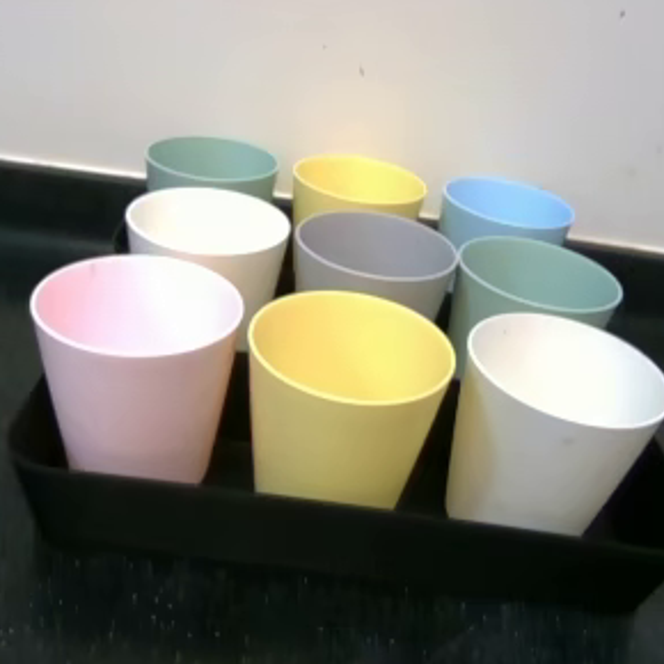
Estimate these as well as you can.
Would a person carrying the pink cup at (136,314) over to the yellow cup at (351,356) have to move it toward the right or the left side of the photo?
Right.
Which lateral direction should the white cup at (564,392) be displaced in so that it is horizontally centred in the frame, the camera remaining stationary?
Left.
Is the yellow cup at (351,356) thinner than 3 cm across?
No.
